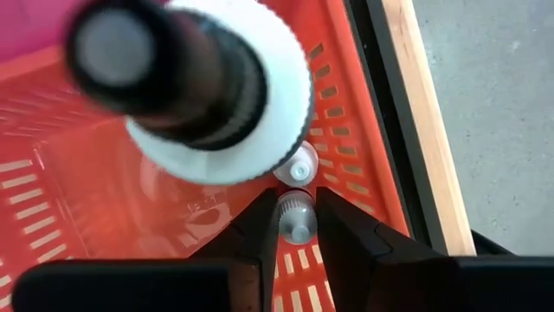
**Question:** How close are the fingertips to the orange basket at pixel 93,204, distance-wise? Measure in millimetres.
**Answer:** 103 mm.

